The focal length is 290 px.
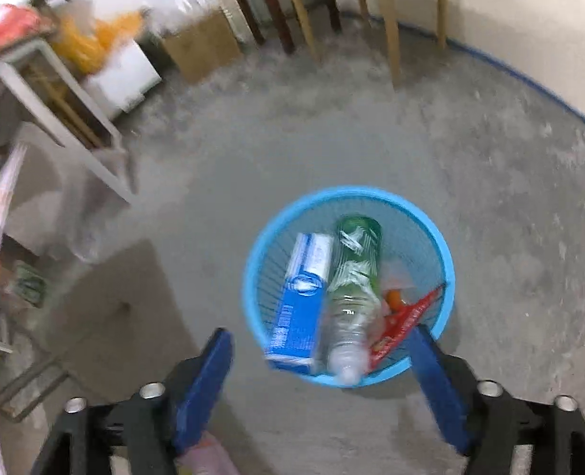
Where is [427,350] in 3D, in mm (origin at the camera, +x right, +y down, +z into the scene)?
(46, 39, 88)

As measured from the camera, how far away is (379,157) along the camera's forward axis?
66.0 centimetres

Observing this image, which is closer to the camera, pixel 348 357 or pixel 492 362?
pixel 348 357

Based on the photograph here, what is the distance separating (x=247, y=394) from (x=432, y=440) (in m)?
0.352

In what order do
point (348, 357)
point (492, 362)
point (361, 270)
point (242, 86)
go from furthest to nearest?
point (242, 86)
point (492, 362)
point (361, 270)
point (348, 357)

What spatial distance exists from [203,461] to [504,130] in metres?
1.034

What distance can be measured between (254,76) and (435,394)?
1.201 metres

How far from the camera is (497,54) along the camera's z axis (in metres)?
0.693

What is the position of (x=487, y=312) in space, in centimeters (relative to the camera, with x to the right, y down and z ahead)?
(34.9, 13.0, 43.1)

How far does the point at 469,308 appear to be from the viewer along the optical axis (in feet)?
1.465

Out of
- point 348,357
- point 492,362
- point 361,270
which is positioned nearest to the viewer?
point 348,357

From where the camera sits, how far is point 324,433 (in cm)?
42.5

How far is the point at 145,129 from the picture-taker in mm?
1130

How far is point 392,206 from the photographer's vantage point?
0.358 meters

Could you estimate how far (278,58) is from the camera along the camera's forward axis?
1.069m

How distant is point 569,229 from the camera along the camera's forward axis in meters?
0.429

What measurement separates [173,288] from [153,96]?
1.159m

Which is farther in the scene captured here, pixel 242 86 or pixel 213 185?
pixel 242 86

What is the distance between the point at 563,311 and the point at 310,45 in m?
1.075

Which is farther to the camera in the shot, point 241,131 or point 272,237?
point 241,131

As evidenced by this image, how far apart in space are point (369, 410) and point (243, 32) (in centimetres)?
157.0

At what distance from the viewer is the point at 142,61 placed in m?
1.158

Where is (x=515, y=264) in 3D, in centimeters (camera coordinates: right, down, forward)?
(43.1, 4.4, 44.8)
